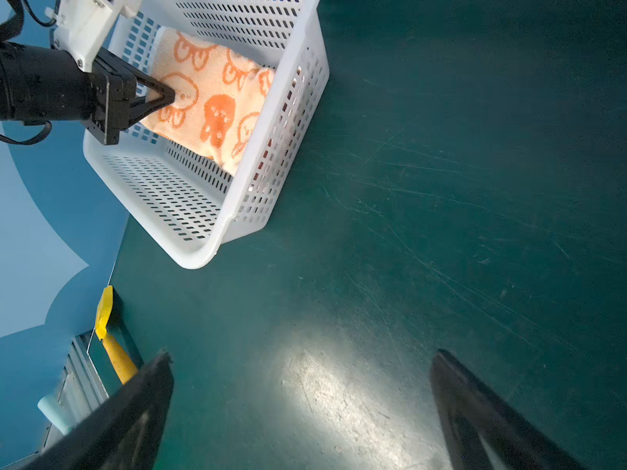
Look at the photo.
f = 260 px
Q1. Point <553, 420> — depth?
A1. ~19.2 cm

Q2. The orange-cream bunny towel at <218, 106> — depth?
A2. ~29.6 cm

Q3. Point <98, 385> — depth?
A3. ~48.6 cm

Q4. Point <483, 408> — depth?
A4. ~7.5 cm

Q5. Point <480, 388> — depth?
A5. ~8.0 cm

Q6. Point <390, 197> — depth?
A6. ~25.2 cm

